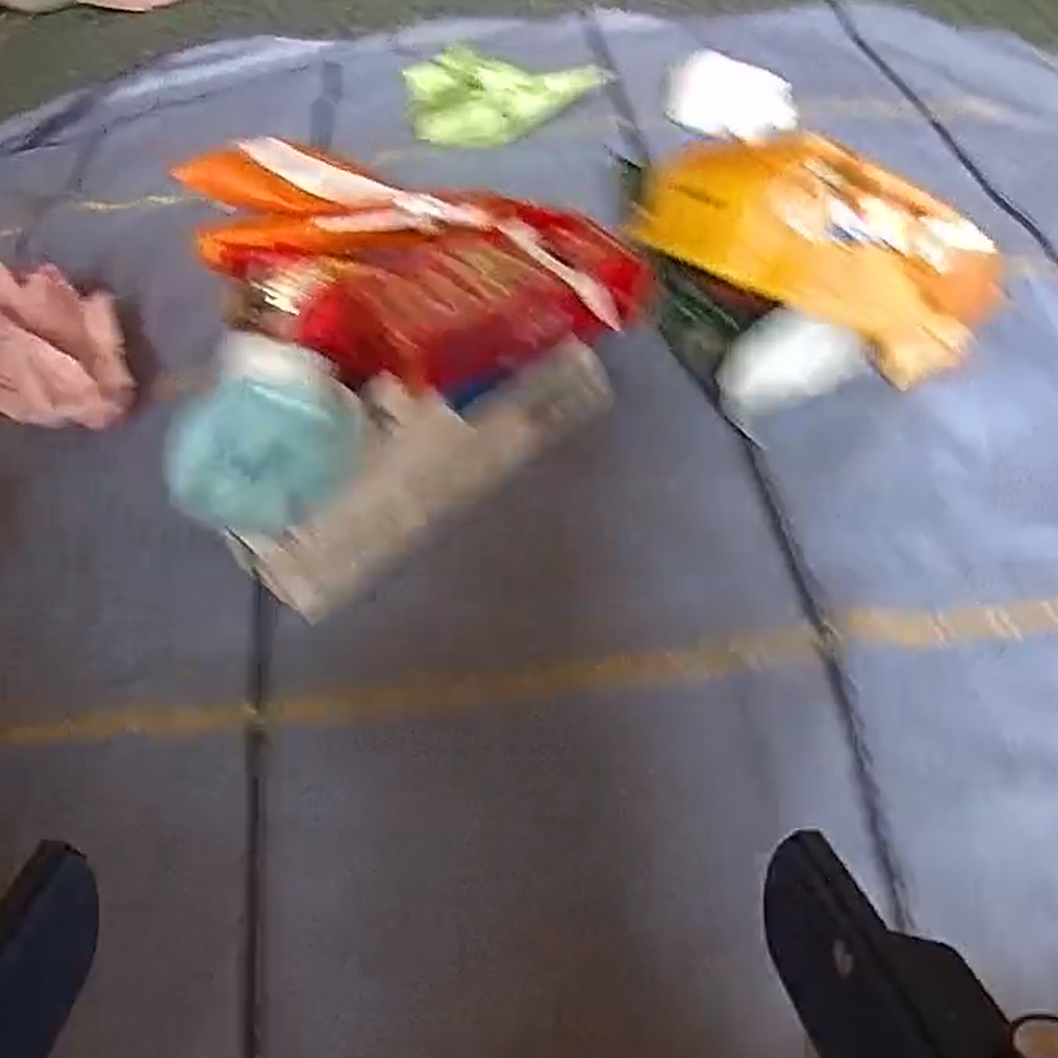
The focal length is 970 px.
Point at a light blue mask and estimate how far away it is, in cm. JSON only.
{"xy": [262, 452], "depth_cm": 28.5}
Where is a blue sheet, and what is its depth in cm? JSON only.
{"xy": [610, 751], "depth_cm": 25.9}
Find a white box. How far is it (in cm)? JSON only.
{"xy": [435, 484], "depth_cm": 31.2}
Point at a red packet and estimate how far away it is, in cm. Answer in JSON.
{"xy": [452, 279], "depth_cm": 32.8}
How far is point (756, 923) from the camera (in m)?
0.22
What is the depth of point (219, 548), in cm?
32.8
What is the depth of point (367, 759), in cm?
27.2
